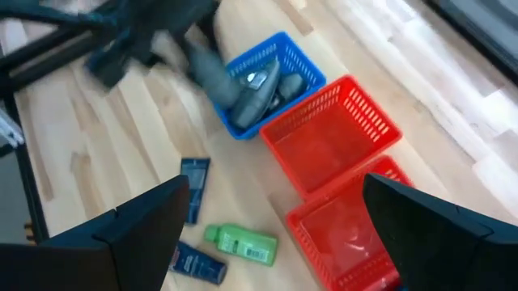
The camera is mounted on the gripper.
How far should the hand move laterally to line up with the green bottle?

left: 3.4 cm

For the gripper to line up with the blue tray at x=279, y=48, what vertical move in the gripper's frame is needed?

up: 5.5 cm

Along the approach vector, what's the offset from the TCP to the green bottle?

about 18.1 cm

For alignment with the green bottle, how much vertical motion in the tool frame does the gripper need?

down: 18.2 cm

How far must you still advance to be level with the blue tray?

about 35.0 cm

